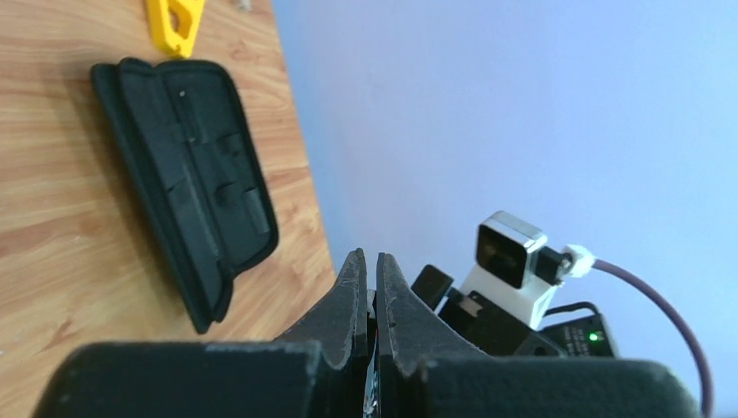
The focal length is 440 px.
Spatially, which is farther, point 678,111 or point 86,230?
point 678,111

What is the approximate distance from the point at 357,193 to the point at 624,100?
0.455m

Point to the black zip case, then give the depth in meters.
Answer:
(184, 168), 0.404 meters

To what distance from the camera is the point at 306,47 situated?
0.742 meters

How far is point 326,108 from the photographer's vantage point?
753mm

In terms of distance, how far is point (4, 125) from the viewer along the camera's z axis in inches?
10.29

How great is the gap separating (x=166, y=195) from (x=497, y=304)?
0.253m

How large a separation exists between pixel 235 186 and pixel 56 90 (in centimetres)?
19.2

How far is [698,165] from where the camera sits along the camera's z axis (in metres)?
0.665

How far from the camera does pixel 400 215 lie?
76.7cm

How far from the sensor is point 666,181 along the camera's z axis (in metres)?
0.678

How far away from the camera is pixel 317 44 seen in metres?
0.739

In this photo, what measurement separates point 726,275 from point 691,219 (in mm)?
114

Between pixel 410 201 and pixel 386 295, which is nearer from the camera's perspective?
pixel 386 295

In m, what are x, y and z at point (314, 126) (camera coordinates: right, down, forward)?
(-0.095, -0.144, 0.761)

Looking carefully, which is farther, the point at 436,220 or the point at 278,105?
the point at 436,220

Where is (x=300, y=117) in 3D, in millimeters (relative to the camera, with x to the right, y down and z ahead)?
(-120, -161, 764)

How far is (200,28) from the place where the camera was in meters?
0.490
